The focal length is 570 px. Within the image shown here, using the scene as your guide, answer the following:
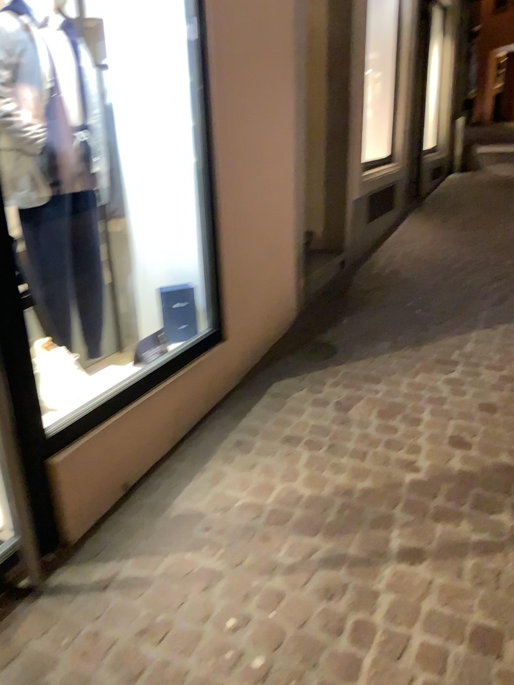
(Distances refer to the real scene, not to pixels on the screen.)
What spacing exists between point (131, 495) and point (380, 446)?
0.99 metres

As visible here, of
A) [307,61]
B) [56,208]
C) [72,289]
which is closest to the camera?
[56,208]

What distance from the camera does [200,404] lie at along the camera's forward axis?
8.41 ft

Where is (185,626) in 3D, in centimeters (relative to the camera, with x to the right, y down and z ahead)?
(-19, 78, 152)

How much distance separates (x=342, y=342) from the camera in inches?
130

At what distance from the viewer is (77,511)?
184cm

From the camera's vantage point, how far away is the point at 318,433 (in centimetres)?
241

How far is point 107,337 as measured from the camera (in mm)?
3754

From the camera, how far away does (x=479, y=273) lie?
4320 mm

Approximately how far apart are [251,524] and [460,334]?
6.42 feet

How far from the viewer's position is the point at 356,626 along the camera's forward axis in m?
1.51

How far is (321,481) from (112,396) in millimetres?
822

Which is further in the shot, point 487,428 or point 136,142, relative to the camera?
point 136,142

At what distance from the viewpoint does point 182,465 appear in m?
2.22

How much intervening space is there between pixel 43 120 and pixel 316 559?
1.86 m

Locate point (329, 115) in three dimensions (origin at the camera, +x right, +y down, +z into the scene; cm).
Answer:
(56, -168, 434)

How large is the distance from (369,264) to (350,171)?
0.77m

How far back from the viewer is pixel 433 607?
1.55 meters

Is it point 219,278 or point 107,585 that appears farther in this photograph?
point 219,278

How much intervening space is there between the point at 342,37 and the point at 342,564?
383 cm

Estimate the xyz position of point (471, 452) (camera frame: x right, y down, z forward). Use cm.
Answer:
(85, 46, 223)

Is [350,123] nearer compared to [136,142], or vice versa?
[136,142]

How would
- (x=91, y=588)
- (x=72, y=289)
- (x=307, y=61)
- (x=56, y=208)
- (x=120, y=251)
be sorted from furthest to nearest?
(x=307, y=61) > (x=120, y=251) > (x=72, y=289) > (x=56, y=208) > (x=91, y=588)
